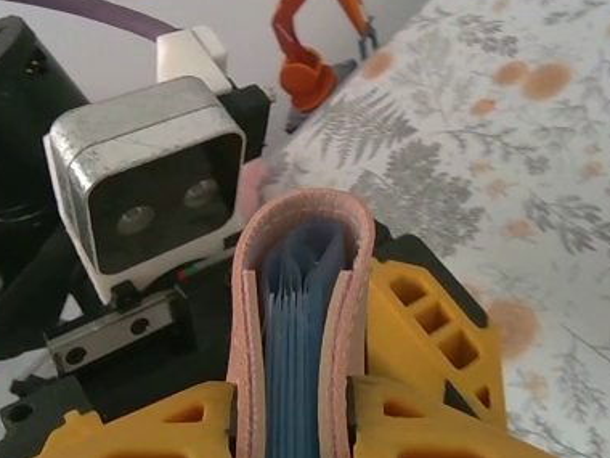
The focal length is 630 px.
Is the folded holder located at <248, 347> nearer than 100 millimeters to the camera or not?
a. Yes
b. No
a. Yes

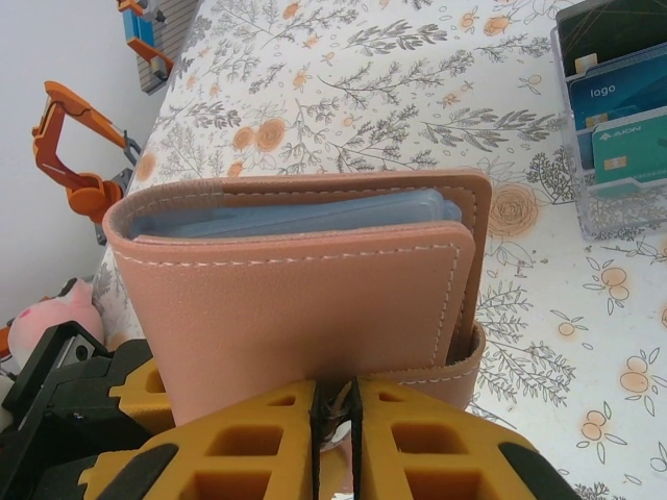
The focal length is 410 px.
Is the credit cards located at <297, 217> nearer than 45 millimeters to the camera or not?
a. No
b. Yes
a. No

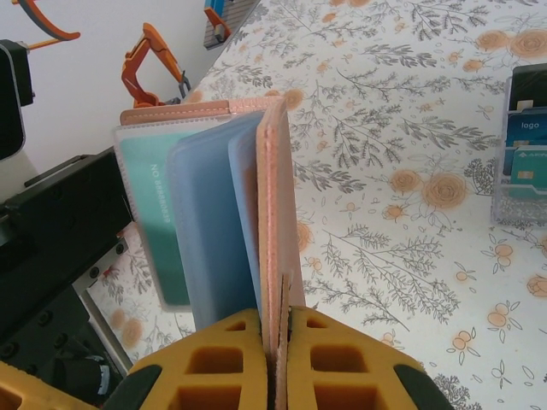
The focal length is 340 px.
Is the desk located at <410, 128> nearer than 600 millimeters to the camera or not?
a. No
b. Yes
b. Yes

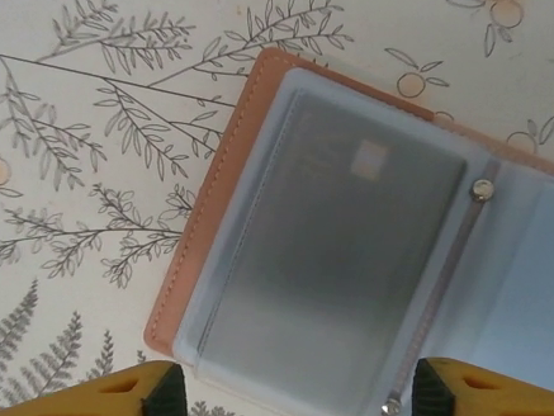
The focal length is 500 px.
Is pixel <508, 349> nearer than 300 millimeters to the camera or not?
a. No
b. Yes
b. Yes

